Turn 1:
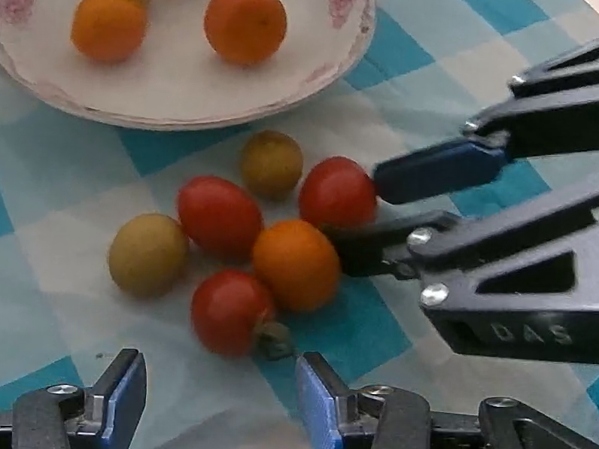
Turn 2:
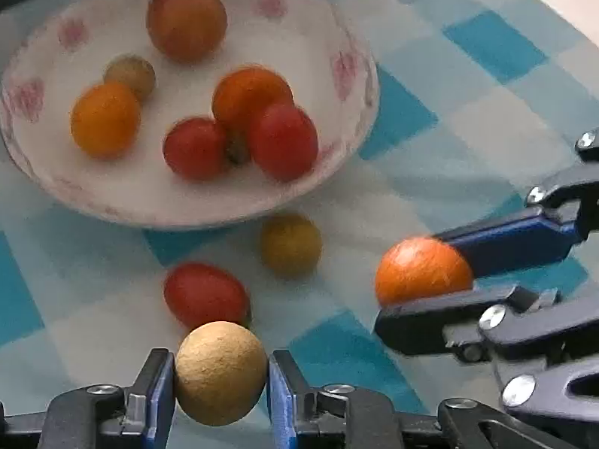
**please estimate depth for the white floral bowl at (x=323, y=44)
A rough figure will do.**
The camera is 282 millimetres from the white floral bowl at (x=323, y=44).

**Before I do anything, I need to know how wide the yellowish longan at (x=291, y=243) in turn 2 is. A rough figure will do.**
Roughly 25 millimetres.

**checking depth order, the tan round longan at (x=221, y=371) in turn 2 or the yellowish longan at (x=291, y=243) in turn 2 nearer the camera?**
The tan round longan, by the look of it.

